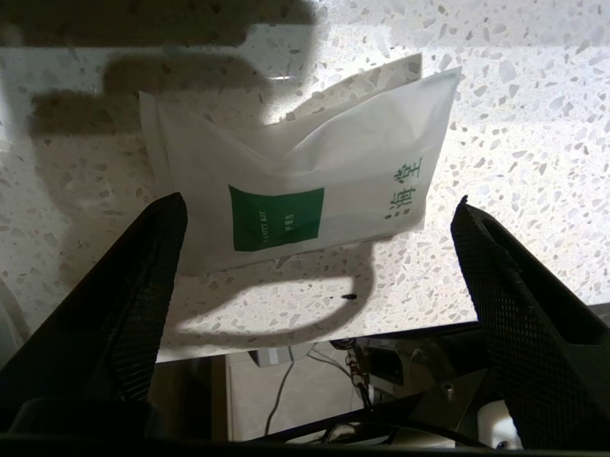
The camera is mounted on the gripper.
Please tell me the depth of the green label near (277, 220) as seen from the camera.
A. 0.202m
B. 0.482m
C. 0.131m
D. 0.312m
C. 0.131m
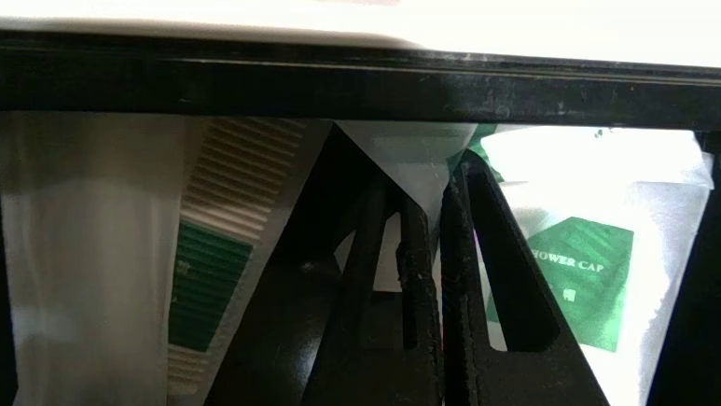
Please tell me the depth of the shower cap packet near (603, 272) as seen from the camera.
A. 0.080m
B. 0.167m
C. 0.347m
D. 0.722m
B. 0.167m
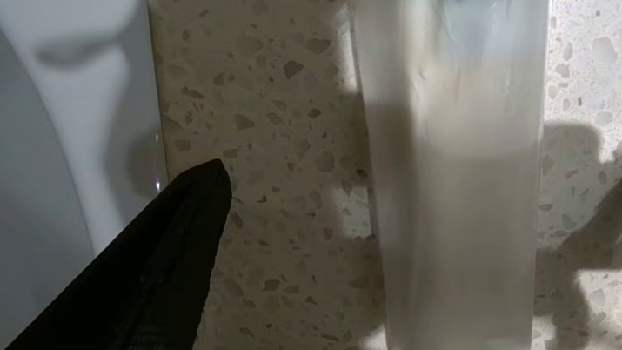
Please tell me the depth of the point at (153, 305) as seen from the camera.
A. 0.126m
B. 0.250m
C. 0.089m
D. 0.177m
C. 0.089m
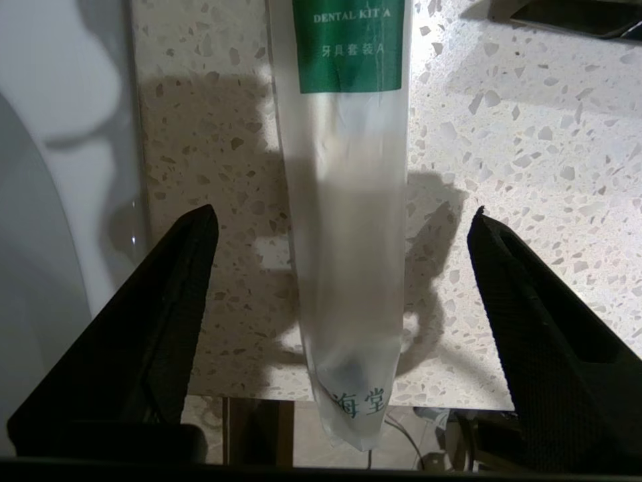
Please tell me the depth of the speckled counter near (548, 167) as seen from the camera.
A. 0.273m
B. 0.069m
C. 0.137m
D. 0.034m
C. 0.137m
